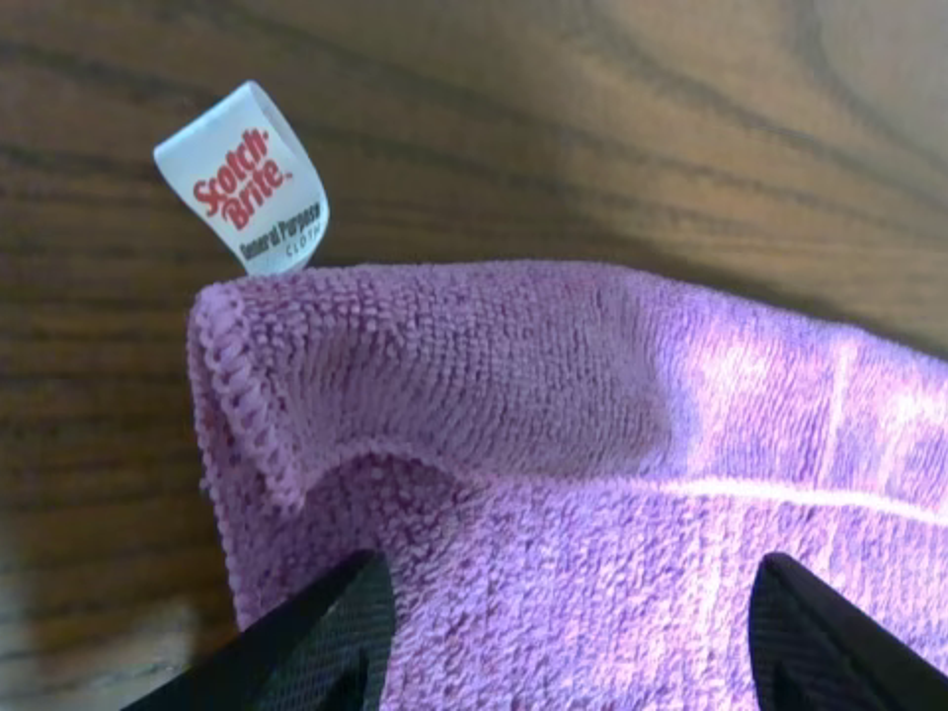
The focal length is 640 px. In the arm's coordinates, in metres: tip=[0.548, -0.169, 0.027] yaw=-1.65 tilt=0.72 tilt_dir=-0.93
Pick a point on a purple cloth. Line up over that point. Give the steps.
Purple cloth: pixel (581, 431)
Where the gripper would land: (474, 536)
Offset right in the image ≈ 0.010 m
Offset up in the image ≈ 0.021 m
Image right, in the arm's axes = (cos(yaw), sin(yaw)) = (cos(-1.65), sin(-1.65)) = (-0.079, -0.997)
Image up, in the arm's axes = (-sin(yaw), cos(yaw)) = (0.997, -0.079)
Move = offset right * image right + offset up * image up = 0.010 * (-0.079, -0.997) + 0.021 * (0.997, -0.079) = (0.020, -0.012) m
Goal = tip + move = (0.548, -0.169) + (0.020, -0.012) = (0.568, -0.181) m
Length of the move = sqrt(0.020^2 + (-0.012)^2) = 0.023 m
Lined up to begin with (within 0.02 m)? 0.023 >= 0.02, so no
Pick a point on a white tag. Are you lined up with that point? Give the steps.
White tag: pixel (234, 164)
Where the gripper would land: (474, 536)
Offset right in the image ≈ -0.041 m
Offset up in the image ≈ 0.063 m
Image right, in the arm's axes = (cos(yaw), sin(yaw)) = (cos(-1.65), sin(-1.65)) = (-0.079, -0.997)
Image up, in the arm's axes = (-sin(yaw), cos(yaw)) = (0.997, -0.079)
Move = offset right * image right + offset up * image up = -0.041 * (-0.079, -0.997) + 0.063 * (0.997, -0.079) = (0.066, 0.036) m
Goal = tip + move = (0.548, -0.169) + (0.066, 0.036) = (0.614, -0.133) m
Length of the move = sqrt(0.066^2 + 0.036^2) = 0.075 m
Lined up (within 0.02 m)? 0.075 >= 0.02, so no
